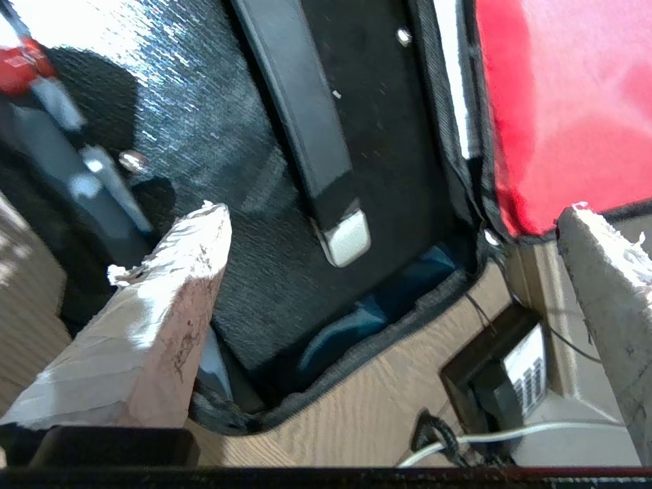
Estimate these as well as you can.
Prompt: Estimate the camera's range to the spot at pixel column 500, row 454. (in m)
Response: 0.639 m

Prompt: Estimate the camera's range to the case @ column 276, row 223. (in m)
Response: 0.233 m

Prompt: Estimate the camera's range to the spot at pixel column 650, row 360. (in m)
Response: 0.077 m

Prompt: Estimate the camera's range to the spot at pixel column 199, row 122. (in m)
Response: 0.199 m

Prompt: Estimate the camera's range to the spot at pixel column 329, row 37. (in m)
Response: 0.216 m

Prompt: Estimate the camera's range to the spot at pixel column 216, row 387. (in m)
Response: 0.234 m

